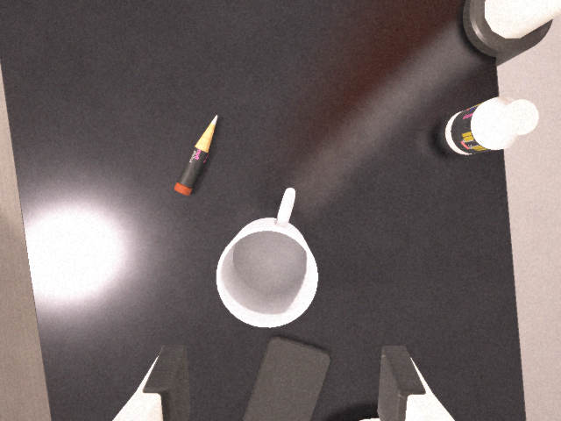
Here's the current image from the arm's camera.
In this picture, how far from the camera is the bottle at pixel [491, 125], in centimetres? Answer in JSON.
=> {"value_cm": 39.8}
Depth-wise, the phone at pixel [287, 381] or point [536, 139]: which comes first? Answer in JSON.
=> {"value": "phone at pixel [287, 381]"}
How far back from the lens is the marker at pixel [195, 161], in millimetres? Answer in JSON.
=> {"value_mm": 469}
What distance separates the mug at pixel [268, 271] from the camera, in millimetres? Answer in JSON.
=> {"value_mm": 489}
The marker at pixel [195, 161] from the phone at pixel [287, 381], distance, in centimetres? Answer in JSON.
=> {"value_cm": 26.4}
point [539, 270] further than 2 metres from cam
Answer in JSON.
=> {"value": false}
